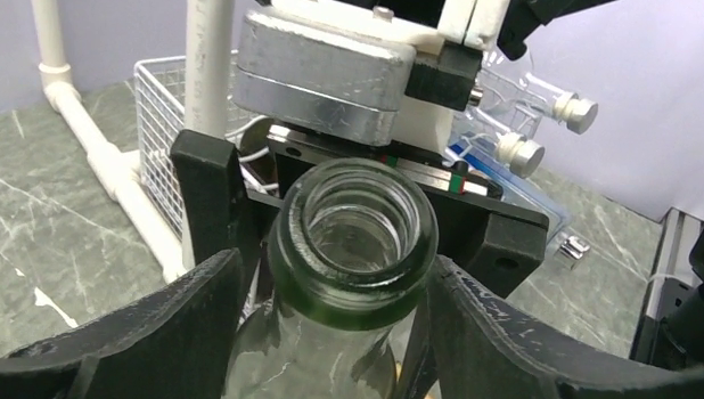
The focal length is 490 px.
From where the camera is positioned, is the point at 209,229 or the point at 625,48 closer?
the point at 209,229

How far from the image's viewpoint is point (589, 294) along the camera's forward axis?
1.729 ft

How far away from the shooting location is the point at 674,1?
0.609 meters

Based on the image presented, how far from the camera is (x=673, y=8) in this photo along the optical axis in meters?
0.612

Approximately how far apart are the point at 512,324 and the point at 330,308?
39 millimetres

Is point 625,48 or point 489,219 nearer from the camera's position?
point 489,219

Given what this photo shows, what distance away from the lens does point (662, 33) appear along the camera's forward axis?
2.065ft

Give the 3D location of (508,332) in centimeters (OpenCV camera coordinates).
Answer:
(2.8, 2.3, 8.6)

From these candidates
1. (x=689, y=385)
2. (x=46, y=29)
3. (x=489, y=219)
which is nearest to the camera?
(x=689, y=385)

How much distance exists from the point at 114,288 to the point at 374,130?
37.1cm

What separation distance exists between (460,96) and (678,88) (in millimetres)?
675

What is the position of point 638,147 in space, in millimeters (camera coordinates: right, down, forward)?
(414, -75, 704)

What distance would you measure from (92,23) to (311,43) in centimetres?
63.1

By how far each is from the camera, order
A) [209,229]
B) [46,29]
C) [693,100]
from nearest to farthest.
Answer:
1. [209,229]
2. [46,29]
3. [693,100]

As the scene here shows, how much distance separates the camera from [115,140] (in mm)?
578

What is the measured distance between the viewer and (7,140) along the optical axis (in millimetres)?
538

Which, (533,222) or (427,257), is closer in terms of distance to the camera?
(427,257)

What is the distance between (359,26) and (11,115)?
617mm

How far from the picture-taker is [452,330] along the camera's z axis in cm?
10.3

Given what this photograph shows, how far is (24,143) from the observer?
1.777 feet

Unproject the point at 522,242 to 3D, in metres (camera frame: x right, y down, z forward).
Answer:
(0.056, 0.014, 0.160)

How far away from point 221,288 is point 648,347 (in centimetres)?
49.4

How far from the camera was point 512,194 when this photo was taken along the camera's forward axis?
0.521 meters
